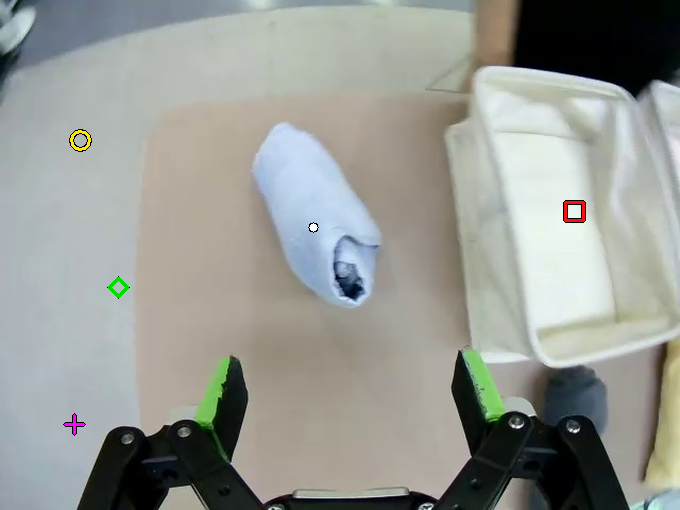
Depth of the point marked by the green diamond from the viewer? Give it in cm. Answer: The camera's distance to the point marked by the green diamond comes out to 129.0 cm.
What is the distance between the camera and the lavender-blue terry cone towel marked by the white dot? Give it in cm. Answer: Seen from the camera, the lavender-blue terry cone towel marked by the white dot lies at a depth of 28.5 cm.
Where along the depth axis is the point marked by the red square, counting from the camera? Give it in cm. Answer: The distance between the lens and the point marked by the red square is 41.8 cm.
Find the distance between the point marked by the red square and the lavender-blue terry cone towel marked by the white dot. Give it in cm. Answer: The 3D distance between the point marked by the red square and the lavender-blue terry cone towel marked by the white dot comes to 34.3 cm.
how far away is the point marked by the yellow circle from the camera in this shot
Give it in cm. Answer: The distance from the camera to the point marked by the yellow circle is 139.0 cm.
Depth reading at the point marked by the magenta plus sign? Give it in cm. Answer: Looking through the camera, the point marked by the magenta plus sign is about 121.3 cm away.
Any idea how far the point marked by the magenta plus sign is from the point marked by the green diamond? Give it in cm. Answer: distance from the point marked by the magenta plus sign to the point marked by the green diamond is roughly 63.0 cm
